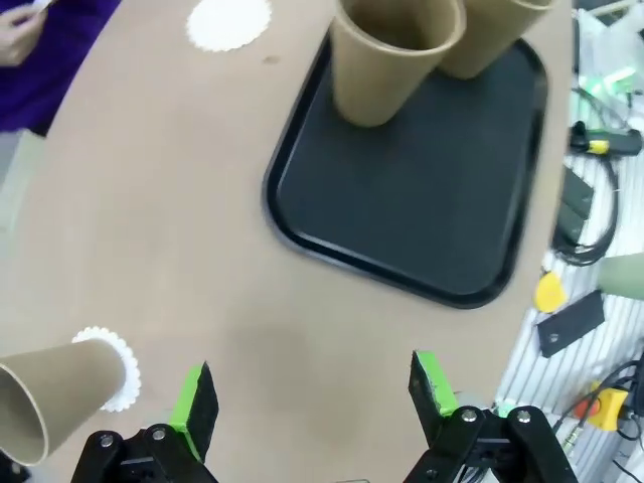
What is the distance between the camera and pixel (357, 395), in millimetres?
Maybe 338 millimetres.
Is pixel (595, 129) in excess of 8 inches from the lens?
yes
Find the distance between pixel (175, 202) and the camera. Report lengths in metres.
The depth is 0.339 metres.
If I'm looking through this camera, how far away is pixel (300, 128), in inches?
Close to 13.6 inches.
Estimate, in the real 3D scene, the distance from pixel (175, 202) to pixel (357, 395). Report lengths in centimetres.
Around 26.2 centimetres.
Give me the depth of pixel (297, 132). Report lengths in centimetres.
About 34.3 centimetres.
